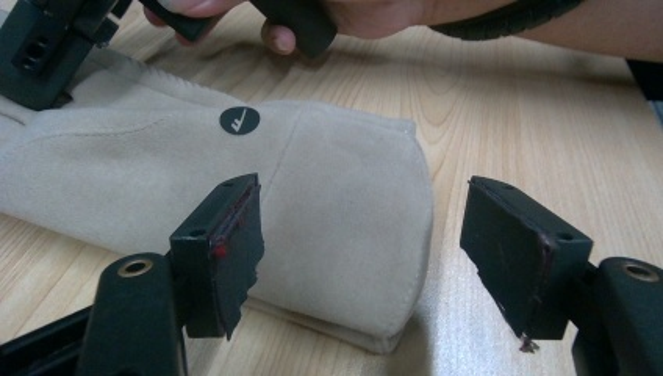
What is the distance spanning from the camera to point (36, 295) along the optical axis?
115 millimetres

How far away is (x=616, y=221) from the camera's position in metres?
0.146

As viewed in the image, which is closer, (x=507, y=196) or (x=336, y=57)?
(x=507, y=196)

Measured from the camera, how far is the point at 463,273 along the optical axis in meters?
0.128

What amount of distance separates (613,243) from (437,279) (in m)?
0.079

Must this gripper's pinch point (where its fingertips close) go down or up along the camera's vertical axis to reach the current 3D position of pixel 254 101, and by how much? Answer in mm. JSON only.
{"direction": "up", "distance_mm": 56}

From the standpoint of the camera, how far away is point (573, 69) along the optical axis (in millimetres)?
225

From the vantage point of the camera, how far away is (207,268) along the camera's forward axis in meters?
0.065

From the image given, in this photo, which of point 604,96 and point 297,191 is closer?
point 297,191

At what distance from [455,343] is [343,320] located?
0.044 meters

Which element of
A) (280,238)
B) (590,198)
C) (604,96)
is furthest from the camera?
(604,96)

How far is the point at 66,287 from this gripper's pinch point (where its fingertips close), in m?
0.106

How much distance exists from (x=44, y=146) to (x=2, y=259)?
5.0 cm

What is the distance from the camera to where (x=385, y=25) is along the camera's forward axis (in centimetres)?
18.5

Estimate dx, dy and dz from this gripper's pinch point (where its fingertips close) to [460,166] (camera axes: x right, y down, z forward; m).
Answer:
(0.053, -0.018, 0.050)

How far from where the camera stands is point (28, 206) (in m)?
0.106

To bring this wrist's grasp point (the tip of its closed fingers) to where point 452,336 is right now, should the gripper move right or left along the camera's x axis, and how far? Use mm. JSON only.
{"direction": "right", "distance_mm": 31}

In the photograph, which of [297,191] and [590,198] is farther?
[590,198]

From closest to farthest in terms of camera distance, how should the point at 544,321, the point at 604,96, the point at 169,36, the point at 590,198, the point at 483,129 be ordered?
the point at 544,321, the point at 590,198, the point at 483,129, the point at 604,96, the point at 169,36

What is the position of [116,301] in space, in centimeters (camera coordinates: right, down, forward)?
(-3.5, 1.9, 5.5)

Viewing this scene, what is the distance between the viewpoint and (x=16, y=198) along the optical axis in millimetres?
106

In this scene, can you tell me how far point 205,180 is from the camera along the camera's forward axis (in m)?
0.110

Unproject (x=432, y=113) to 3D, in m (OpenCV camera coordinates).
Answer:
(0.056, -0.042, 0.189)

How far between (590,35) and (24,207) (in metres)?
0.269

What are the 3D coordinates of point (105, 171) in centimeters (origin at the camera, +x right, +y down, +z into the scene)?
(-7.3, -0.5, 10.9)

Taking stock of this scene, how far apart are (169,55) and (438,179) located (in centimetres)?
18.2

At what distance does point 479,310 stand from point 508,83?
6.08 inches
